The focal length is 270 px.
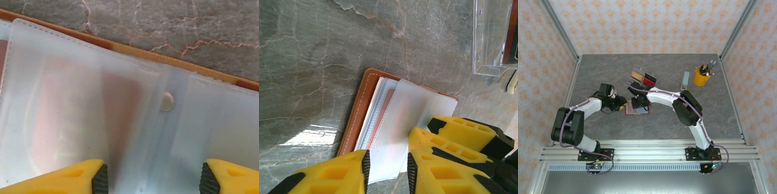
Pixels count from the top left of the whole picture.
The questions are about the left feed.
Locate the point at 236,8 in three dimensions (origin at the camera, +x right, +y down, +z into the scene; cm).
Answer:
(3.5, -2.9, 8.2)

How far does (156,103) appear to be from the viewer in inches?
3.61

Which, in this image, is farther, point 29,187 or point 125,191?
point 125,191

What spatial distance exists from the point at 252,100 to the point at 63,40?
0.07 metres

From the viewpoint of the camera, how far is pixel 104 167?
91mm

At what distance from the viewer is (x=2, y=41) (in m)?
0.11

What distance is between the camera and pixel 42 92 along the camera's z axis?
10.0 centimetres

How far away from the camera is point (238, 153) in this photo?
0.09m

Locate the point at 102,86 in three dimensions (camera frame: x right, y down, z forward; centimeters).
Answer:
(-0.9, -0.4, 9.4)

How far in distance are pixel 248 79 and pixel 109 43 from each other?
0.165ft

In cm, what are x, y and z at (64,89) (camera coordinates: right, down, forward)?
(-2.3, -0.3, 9.8)

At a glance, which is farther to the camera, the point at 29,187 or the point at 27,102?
the point at 27,102

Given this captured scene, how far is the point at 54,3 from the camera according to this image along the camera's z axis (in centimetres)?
9.9

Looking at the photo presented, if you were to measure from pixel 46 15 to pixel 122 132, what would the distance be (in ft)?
0.17

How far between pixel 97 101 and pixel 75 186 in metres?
0.03

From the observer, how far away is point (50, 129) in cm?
10.3

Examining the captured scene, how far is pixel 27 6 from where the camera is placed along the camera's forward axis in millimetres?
103

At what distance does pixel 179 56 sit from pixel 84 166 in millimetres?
47

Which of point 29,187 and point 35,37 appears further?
point 35,37

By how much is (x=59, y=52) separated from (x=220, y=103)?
0.06m

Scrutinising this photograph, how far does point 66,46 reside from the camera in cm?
9.5
